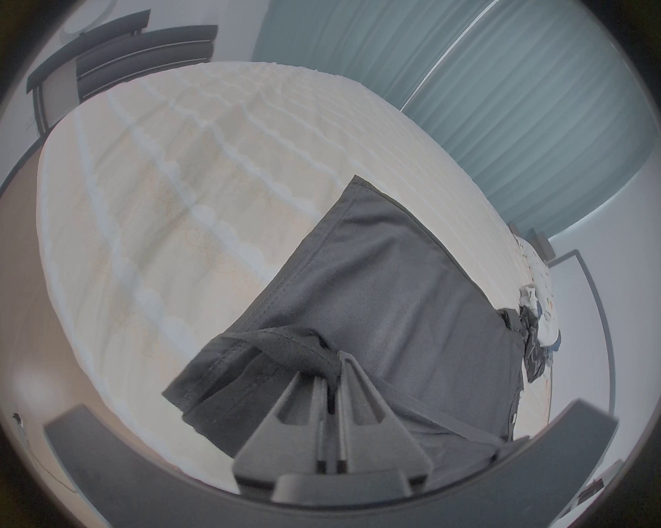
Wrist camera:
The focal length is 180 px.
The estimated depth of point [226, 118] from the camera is 185 millimeters.
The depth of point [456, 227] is 354 millimeters.
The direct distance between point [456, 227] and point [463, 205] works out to 202 millimeters.
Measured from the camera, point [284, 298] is 126 millimeters away.
